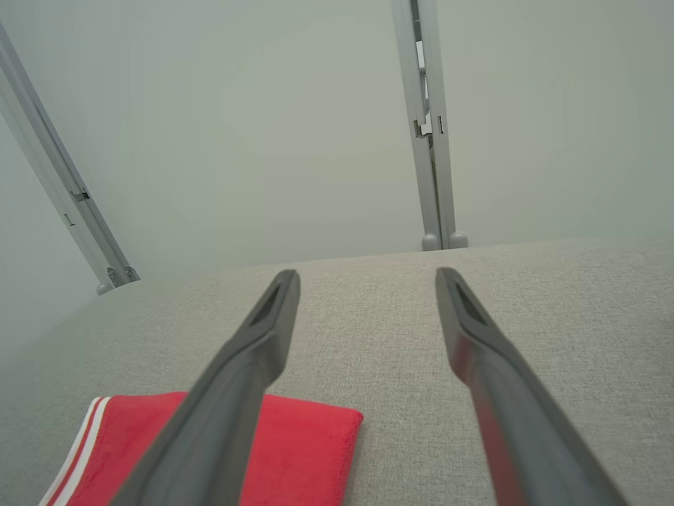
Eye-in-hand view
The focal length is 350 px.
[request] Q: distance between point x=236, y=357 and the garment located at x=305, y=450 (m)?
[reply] Approximately 0.175m
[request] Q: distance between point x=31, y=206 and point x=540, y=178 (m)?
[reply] Approximately 1.212m
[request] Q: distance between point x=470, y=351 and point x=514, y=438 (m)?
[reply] Approximately 0.023m
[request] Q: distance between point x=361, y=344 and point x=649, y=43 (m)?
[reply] Approximately 0.699m
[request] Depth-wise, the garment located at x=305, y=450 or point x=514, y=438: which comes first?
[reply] Point x=514, y=438
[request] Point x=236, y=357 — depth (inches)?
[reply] Approximately 3.1in
